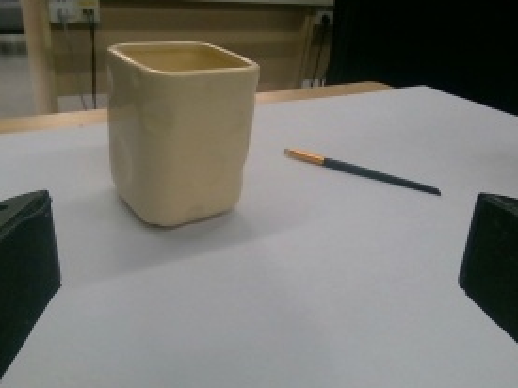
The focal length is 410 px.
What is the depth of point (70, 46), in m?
1.497
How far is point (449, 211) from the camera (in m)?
0.353
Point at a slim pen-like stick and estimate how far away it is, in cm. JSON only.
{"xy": [300, 155], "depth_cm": 41.7}
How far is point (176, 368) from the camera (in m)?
0.201
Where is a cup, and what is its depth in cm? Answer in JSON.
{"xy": [181, 95], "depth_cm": 23.6}
